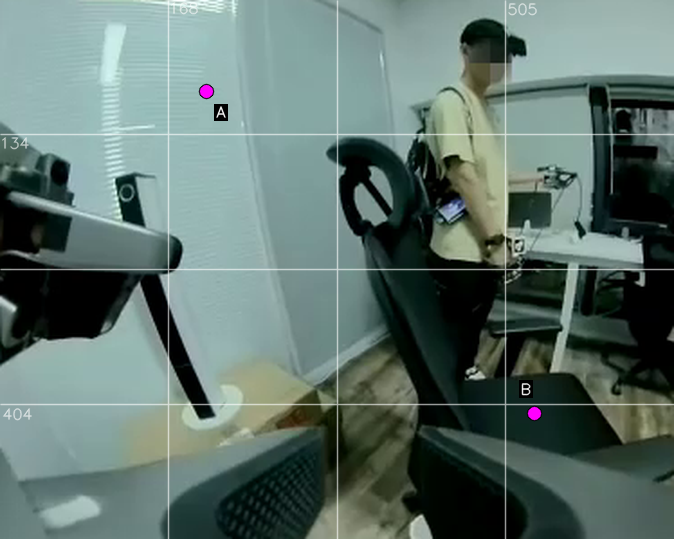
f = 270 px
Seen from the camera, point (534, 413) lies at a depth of 59.2cm.
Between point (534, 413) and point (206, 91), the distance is 173.8cm.
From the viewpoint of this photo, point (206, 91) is 108.0cm away.
